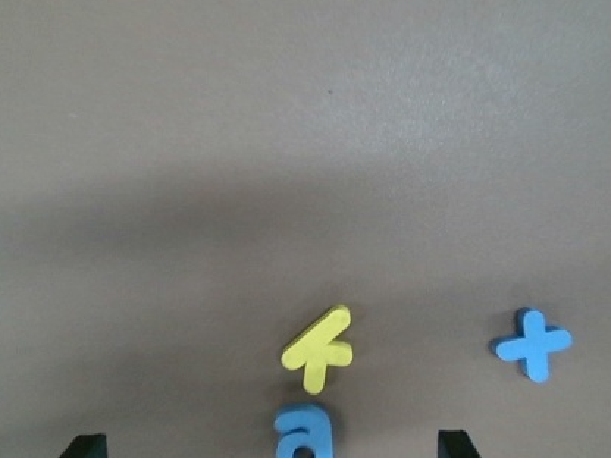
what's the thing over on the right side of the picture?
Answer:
it's a blue plus-shaped piece, maybe a letter or a math symbol.
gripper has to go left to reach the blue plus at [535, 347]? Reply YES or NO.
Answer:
NO
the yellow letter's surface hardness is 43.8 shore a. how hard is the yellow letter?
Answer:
43.8 shore a
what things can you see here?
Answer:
a yellow letter k, a blue plus, a blue letter a, and two black gripper tips
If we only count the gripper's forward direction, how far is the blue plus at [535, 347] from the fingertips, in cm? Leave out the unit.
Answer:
6.2
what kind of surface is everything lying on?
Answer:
they're on a plain, smooth greyish-brown surface.
